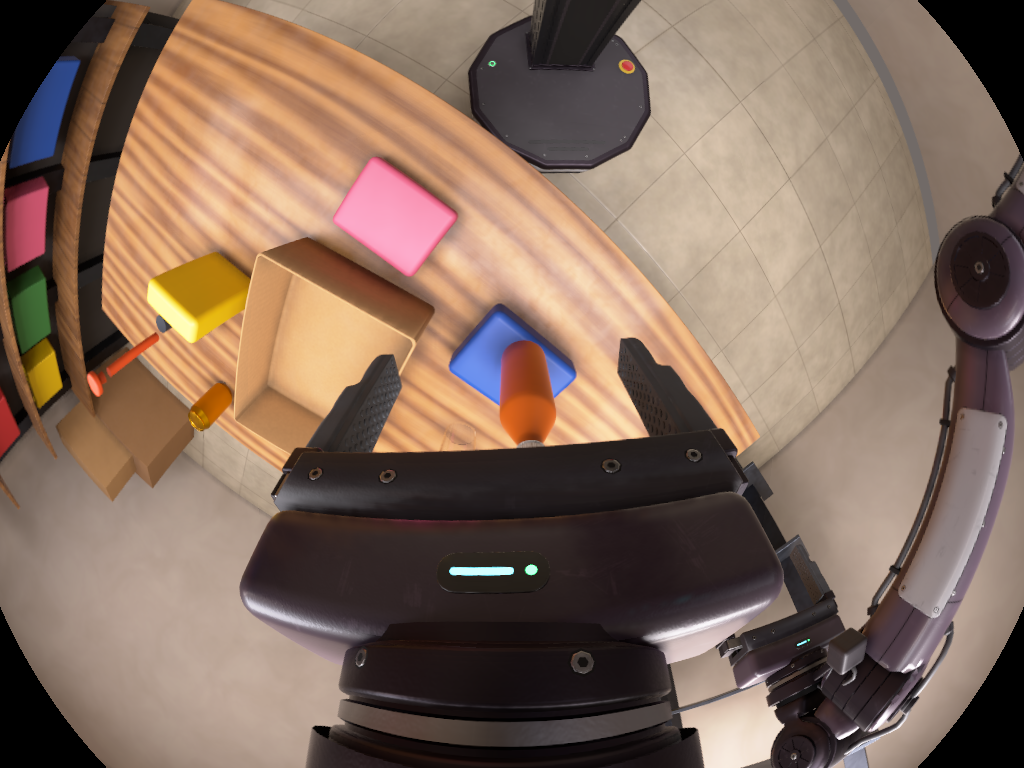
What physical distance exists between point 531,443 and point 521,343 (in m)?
0.191

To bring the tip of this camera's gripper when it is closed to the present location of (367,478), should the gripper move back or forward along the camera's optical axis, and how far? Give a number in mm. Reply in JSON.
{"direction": "back", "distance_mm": 92}

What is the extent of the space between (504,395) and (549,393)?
0.169ft

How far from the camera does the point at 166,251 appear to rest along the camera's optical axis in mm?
407

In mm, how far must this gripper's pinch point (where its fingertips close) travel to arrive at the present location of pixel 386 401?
60

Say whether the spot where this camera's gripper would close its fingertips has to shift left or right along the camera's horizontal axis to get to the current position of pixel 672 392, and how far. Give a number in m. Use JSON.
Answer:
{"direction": "right", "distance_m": 0.061}

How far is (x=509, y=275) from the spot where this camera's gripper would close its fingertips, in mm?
361

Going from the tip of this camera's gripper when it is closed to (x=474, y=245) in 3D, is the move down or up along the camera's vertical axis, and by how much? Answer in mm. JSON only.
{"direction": "up", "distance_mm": 193}

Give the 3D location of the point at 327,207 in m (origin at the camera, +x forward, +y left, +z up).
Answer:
(0.419, 0.287, 0.274)

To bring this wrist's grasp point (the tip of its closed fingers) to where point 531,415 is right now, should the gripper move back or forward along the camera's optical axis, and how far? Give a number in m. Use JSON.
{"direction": "forward", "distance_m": 0.186}

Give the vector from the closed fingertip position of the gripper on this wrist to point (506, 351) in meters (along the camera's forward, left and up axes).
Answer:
(0.314, 0.005, 0.036)

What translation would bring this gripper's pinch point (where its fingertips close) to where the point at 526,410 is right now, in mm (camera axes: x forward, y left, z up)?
(189, -18, -38)

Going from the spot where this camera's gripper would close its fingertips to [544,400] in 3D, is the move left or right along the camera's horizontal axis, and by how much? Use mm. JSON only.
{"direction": "right", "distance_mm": 38}

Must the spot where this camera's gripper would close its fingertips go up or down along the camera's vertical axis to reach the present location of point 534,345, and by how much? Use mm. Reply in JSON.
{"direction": "up", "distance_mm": 44}

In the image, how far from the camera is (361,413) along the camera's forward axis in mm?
120

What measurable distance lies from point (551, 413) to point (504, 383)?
0.246 ft

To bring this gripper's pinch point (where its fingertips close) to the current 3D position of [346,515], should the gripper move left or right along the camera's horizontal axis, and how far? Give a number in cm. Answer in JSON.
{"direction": "left", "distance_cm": 3.4}

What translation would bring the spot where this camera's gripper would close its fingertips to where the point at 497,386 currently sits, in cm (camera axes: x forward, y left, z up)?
(36.6, 2.0, -1.4)

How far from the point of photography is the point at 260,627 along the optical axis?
1.425 m

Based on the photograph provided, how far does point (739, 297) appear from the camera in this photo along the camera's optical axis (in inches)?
48.14
